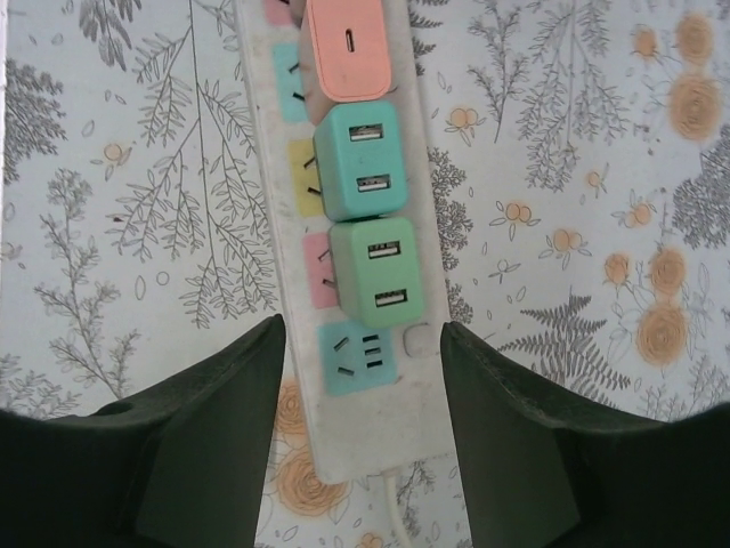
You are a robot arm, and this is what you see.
the depth at the spot at (536, 364) (inches)? Round it. Return JSON.

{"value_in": 11}

what depth is the spot at (469, 344) at
In inches, please. Round it. Return JSON.

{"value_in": 5}

the camera and the socket strip near (343, 446) less than 4 inches apart? Return JSON.

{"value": false}

i need the depth for the spot at (262, 43)
In inches, please. Round it. Return JSON.

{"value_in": 8}

checking depth order, the spot at (477, 460) or the spot at (37, 33) nearer the camera? Return JSON.

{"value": "spot at (477, 460)"}

What is the depth value of the spot at (405, 353) (inches)? Round it. Return JSON.

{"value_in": 9}

Does the spot at (696, 63) fall at a range of less than 20 inches from the camera? Return JSON.

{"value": true}

Let me check the distance from the spot at (262, 43) to the spot at (405, 353). In inches, please. Round it. Return JSON.

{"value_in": 6}

